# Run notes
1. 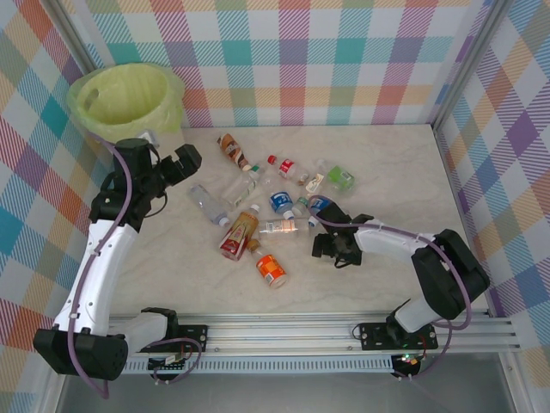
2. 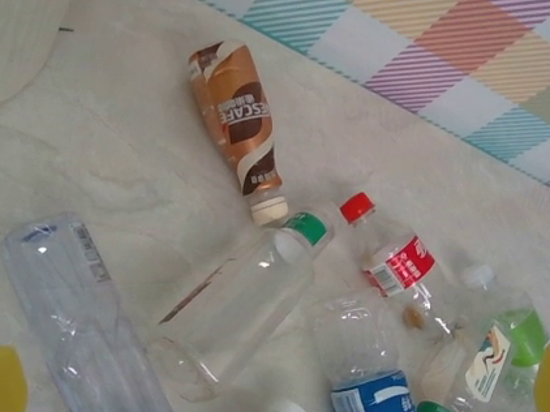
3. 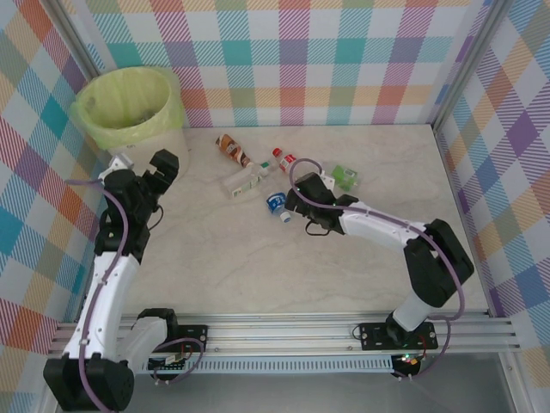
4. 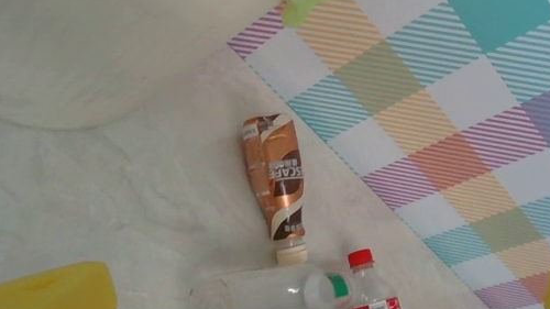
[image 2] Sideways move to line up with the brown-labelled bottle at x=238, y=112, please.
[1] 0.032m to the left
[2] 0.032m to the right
1
